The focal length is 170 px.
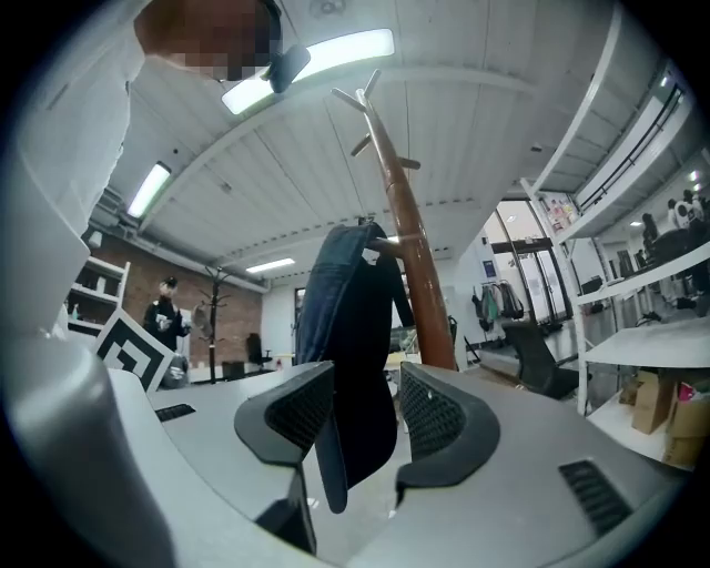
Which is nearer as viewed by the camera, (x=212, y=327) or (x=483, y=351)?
(x=212, y=327)

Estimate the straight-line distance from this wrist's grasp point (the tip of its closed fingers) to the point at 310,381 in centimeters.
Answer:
3.4

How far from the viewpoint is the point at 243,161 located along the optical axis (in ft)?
4.652

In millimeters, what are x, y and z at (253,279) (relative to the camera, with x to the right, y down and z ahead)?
(-3002, -95, 4171)

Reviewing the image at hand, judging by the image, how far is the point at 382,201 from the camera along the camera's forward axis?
2.378 meters

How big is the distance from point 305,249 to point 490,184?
3630 millimetres

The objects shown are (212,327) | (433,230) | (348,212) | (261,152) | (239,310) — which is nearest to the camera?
(212,327)

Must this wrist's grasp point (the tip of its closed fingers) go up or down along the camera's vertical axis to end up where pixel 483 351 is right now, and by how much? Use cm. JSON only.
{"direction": "down", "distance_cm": 135.9}

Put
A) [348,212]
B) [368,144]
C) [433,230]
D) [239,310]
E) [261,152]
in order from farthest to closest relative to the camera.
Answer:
[239,310] > [433,230] > [348,212] > [261,152] > [368,144]

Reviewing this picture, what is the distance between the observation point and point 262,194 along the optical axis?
6.407ft

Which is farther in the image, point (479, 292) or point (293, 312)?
point (293, 312)

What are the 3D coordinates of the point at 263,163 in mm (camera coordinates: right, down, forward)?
(-1128, -1365, 1521)

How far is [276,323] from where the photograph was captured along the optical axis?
4.270 meters

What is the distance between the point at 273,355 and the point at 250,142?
4.590 metres

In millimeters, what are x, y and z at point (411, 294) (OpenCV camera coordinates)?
(47, 12, 156)

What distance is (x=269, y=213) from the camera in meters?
2.328

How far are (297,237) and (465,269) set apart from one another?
372.6cm

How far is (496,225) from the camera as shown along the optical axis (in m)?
3.624

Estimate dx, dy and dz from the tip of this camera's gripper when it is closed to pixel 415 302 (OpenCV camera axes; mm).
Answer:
(57, -35, 44)

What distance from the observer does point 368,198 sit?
2.296 m

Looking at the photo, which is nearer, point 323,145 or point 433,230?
point 323,145

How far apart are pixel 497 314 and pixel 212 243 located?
615.1 cm

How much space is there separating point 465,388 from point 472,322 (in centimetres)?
403.4

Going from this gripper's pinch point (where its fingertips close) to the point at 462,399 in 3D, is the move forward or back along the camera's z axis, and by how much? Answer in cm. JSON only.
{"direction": "back", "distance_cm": 5.0}

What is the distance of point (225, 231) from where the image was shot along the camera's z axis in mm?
2495

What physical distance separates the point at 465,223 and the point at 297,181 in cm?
299.3

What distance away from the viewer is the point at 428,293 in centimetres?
14.6
